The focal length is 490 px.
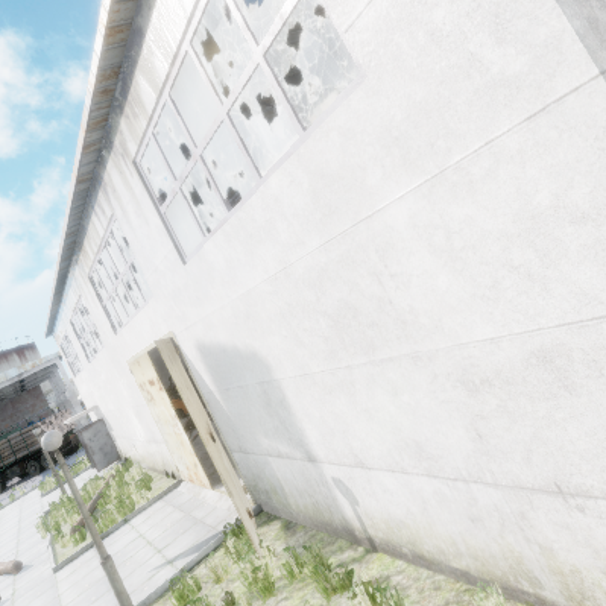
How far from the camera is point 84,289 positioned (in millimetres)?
16498

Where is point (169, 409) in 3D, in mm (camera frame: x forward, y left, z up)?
(13379, 3548, -2721)

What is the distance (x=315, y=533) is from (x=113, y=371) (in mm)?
12002

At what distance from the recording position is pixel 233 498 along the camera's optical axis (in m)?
8.18

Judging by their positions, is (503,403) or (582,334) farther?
(503,403)

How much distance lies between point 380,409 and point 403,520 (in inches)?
62.5

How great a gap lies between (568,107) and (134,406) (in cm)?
1713

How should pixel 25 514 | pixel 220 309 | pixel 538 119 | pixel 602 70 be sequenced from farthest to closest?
pixel 25 514, pixel 220 309, pixel 538 119, pixel 602 70

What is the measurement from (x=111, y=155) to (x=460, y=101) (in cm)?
776

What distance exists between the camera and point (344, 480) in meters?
7.09

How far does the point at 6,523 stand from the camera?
25.7 metres

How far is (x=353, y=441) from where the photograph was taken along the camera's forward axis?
642 cm

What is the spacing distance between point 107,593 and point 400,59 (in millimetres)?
11567

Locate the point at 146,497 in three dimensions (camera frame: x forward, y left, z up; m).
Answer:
(15.31, 4.63, -5.60)

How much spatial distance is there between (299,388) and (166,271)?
3.91 meters

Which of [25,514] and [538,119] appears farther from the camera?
[25,514]

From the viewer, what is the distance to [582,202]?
2.91 m

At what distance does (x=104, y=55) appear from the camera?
21.6 feet

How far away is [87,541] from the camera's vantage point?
15.1m

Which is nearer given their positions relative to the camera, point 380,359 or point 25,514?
point 380,359

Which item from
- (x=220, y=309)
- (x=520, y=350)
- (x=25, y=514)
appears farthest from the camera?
(x=25, y=514)

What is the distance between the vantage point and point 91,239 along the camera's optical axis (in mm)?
12935

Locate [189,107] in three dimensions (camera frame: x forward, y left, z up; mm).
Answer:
(10034, 2490, 4265)
